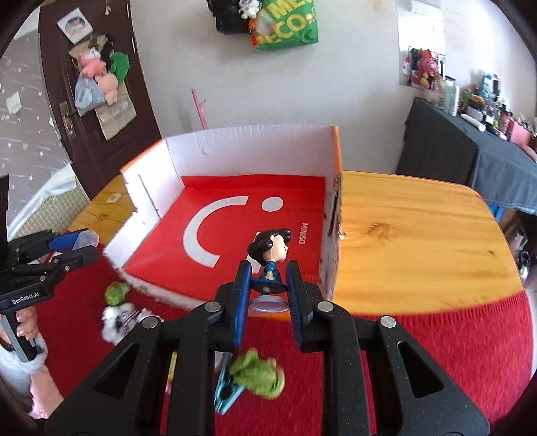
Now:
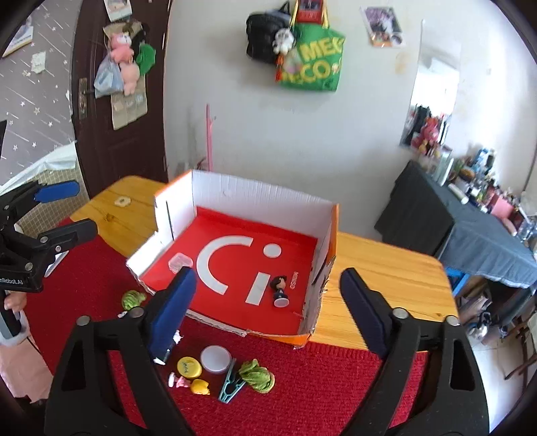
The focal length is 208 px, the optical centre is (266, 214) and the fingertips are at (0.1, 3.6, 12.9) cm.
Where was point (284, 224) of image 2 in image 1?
[281, 169]
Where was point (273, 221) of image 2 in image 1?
[268, 170]
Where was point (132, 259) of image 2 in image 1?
[110, 247]
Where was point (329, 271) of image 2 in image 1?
[340, 208]
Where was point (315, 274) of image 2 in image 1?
[330, 221]
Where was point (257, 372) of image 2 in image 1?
[253, 370]
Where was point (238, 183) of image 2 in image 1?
[215, 134]
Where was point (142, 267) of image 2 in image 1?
[124, 254]
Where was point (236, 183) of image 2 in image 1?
[213, 135]
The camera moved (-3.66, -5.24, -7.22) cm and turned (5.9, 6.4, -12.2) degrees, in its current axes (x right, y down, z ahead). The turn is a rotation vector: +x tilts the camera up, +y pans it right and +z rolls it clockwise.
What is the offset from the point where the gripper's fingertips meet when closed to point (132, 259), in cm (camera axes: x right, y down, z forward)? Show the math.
Match in image 1: (110, 247)
Lens distortion: too large to triangulate
Estimated depth ≈ 26.3 cm
Right of the camera ≈ -20.5 cm
Down from the camera ≈ 7.0 cm
From the fingertips = (right, down, depth) − fingertips = (-20.5, 7.0, 26.3) − (0.1, 3.6, 12.9) = (-20.6, 3.4, 13.4) cm
Would the fingertips close on that exact spot? no
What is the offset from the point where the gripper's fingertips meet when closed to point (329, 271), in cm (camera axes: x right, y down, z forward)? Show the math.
Match in image 1: (340, 208)
Lens distortion: too large to triangulate
Estimated depth ≈ 24.1 cm
Right of the camera ≈ 7.8 cm
Down from the camera ≈ 7.1 cm
From the fingertips = (right, down, depth) − fingertips = (7.8, 7.1, 24.1) − (0.1, 3.6, 12.9) = (7.7, 3.5, 11.2) cm
Would the fingertips close on that exact spot? no
